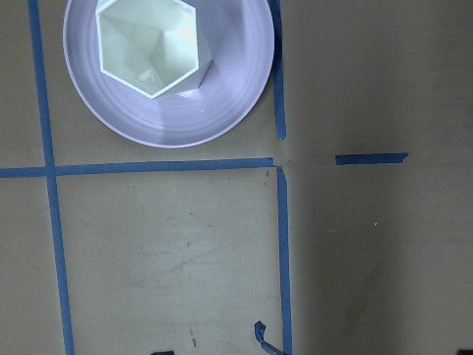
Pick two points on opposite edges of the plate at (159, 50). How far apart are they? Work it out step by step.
Physical size ≈ 20.1 cm
Endpoints: (64, 50), (272, 50)
Size in the image = 272 − 64 = 208 px
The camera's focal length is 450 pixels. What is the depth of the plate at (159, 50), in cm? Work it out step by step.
Depth = focal length × physical size ÷ size in the image = 450 × 20.1 ÷ 208 = 43.5 cm
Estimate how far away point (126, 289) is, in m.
0.494
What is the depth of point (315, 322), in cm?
49.7
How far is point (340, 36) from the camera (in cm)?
45.1
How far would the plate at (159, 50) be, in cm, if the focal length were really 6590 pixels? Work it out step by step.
Depth = focal length × physical size ÷ size in the image = 6590 × 20.1 ÷ 208 = 636.8 cm
